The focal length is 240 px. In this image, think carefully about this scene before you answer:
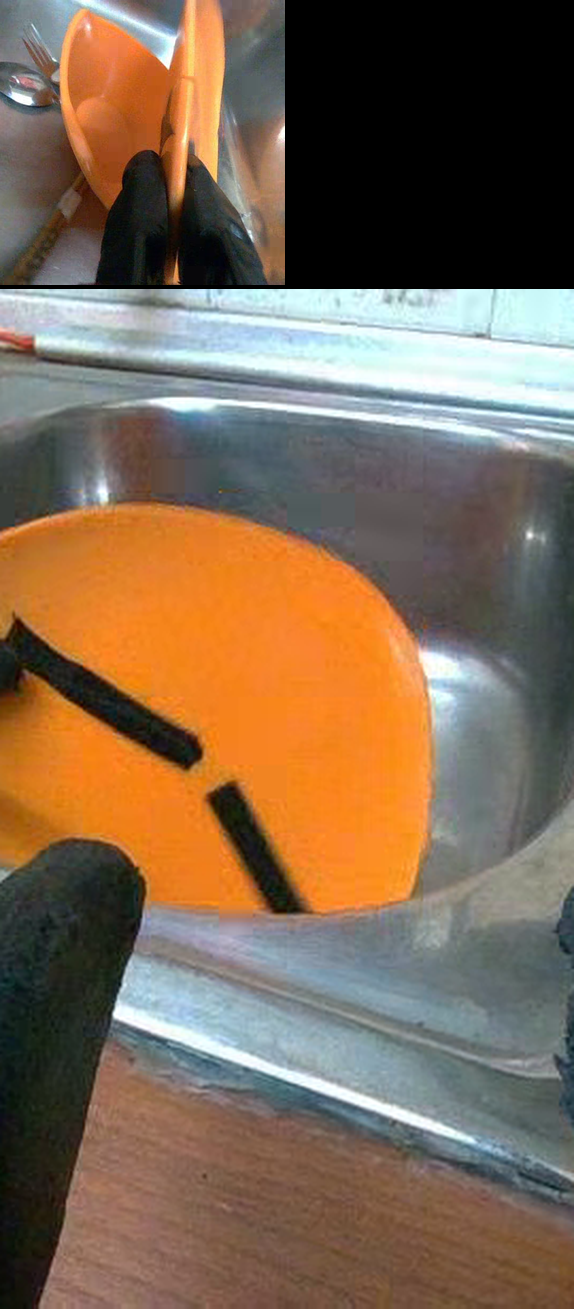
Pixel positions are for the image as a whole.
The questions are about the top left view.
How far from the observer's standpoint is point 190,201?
0.212ft

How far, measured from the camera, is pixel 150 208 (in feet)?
0.20

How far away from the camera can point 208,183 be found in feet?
0.22

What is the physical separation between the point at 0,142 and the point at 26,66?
7.3cm

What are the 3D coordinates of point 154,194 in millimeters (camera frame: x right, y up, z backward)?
(3, -14, -64)

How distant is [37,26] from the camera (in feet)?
0.74

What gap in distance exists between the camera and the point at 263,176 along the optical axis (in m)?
0.30

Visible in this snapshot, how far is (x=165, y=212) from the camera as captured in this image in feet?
0.20

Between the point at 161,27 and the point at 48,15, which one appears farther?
the point at 161,27

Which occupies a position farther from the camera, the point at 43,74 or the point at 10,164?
the point at 43,74

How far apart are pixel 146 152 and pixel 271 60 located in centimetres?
29.0

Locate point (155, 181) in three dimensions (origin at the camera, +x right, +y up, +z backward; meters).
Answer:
(0.004, -0.011, -0.069)

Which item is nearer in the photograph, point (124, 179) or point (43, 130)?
point (124, 179)

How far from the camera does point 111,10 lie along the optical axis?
28.6 cm

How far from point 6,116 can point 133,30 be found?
0.20m

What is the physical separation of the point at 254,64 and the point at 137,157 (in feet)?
0.98

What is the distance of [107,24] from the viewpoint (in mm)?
187
